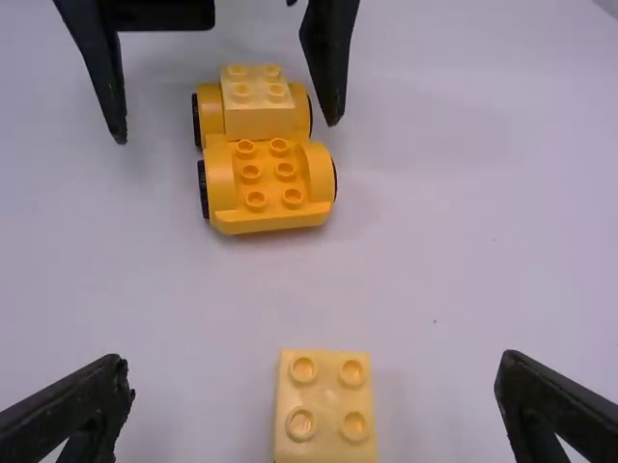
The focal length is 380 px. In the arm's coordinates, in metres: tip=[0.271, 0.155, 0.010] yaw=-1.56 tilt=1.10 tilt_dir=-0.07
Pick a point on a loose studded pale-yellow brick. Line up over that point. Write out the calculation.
Loose studded pale-yellow brick: pixel (327, 410)
Where the gripper would land: (296, 405)
Offset right in the picture ≈ 0.010 m
Offset up in the picture ≈ -0.001 m
Picture right, in the arm's axes = (cos(yaw), sin(yaw)) = (cos(-1.56), sin(-1.56)) = (0.011, -1.000)
Picture up, in the arm's axes = (-sin(yaw), cos(yaw)) = (1.000, 0.011)
Move = offset right × picture right + offset up × picture up = 0.010 × (0.011, -1.000) + (-0.001) × (1.000, 0.011) = (-0.001, -0.010) m
New position = tip + move = (0.271, 0.155) + (-0.001, -0.010) = (0.270, 0.145) m
Length of the move = √((-0.001)² + (-0.010)²) = 0.010 m
Lined up already (within 0.02 m)? 0.010 < 0.02, so yes
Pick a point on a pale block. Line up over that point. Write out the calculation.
Pale block: pixel (259, 115)
Where the gripper would land: (296, 405)
Offset right in the picture ≈ -0.023 m
Offset up in the picture ≈ 0.120 m
Picture right, in the arm's axes = (cos(yaw), sin(yaw)) = (cos(-1.56), sin(-1.56)) = (0.011, -1.000)
Picture up, in the arm's axes = (-sin(yaw), cos(yaw)) = (1.000, 0.011)
Move = offset right × picture right + offset up × picture up = -0.023 × (0.011, -1.000) + 0.120 × (1.000, 0.011) = (0.120, 0.024) m
New position = tip + move = (0.271, 0.155) + (0.120, 0.024) = (0.391, 0.179) m
Length of the move = √(0.120² + 0.024²) = 0.122 m
Lined up already (within 0.02 m)? 0.122 ≥ 0.02, so no
